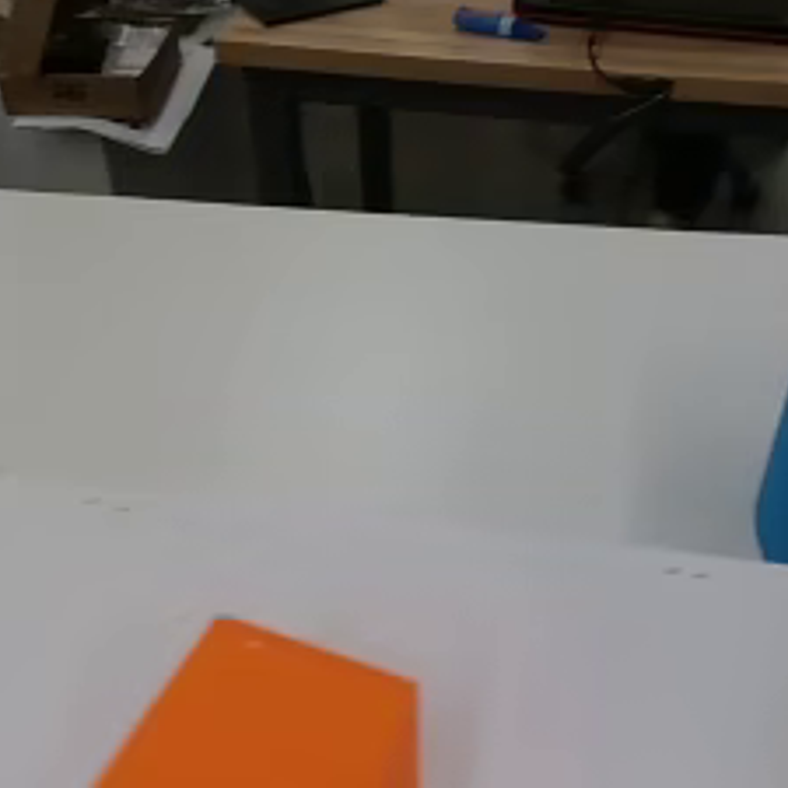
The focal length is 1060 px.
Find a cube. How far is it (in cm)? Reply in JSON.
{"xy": [267, 719], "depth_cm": 22.9}
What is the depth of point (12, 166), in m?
1.678
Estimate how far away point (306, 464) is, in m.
0.580
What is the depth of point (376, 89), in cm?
129.3
